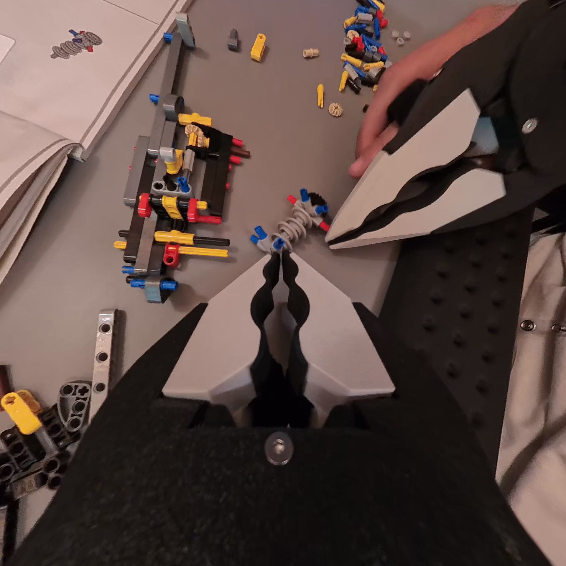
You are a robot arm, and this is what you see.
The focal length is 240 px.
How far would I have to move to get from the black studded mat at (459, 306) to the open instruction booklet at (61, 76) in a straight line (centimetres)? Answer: About 32.9 cm.
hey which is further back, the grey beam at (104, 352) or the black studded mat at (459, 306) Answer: The black studded mat.
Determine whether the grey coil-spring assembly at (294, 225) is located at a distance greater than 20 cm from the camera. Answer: No.
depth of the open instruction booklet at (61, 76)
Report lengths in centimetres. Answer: About 17.0 cm.
